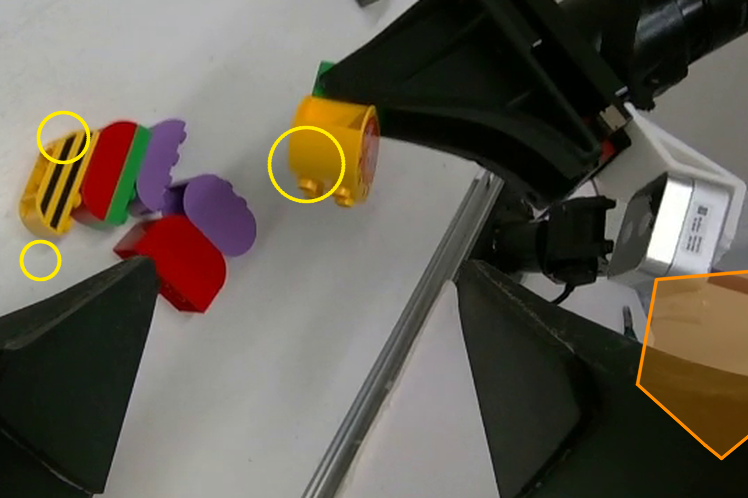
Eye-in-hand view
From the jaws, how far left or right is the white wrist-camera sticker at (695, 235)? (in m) 0.145 right
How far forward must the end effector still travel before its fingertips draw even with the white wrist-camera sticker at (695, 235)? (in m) 0.040
